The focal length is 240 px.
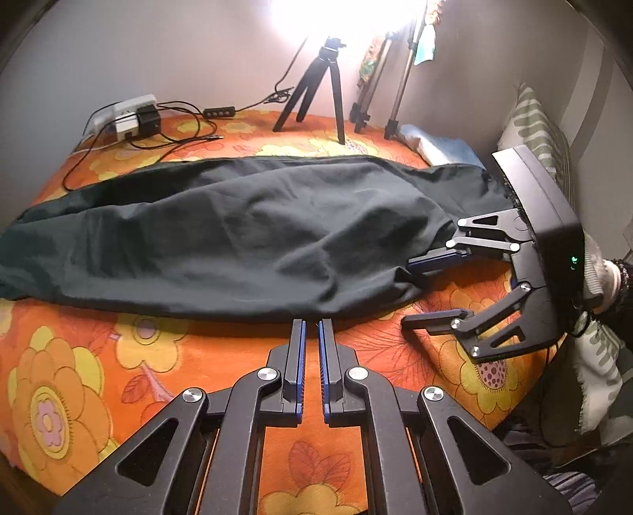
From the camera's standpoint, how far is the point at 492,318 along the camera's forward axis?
0.108 metres

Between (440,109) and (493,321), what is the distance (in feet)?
2.226

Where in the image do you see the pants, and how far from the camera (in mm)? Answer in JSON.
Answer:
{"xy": [237, 237], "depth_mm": 185}

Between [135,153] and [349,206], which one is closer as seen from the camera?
[349,206]

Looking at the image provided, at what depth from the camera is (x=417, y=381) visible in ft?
0.487

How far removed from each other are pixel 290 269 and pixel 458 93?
0.723 meters

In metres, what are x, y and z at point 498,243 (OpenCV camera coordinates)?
(0.132, -0.012, 0.134)

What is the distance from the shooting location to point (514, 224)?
0.433 ft

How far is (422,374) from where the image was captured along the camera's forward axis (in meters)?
0.153

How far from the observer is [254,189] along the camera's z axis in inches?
7.95

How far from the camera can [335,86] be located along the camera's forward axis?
318mm

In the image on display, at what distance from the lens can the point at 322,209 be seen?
22.5 cm

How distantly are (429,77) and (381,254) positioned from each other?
59.0 cm

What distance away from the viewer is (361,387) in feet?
0.233

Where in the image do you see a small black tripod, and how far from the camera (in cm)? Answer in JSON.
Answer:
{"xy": [310, 94], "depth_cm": 36.6}

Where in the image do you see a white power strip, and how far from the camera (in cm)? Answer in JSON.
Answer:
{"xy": [142, 102], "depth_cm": 29.5}

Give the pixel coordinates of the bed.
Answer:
(118,376)

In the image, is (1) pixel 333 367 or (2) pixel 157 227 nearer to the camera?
(1) pixel 333 367

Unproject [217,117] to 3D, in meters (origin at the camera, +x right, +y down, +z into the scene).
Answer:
(-0.185, -0.276, 0.382)

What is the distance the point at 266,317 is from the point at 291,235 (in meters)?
0.072

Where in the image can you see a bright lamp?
(344, 20)

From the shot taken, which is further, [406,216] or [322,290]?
[406,216]
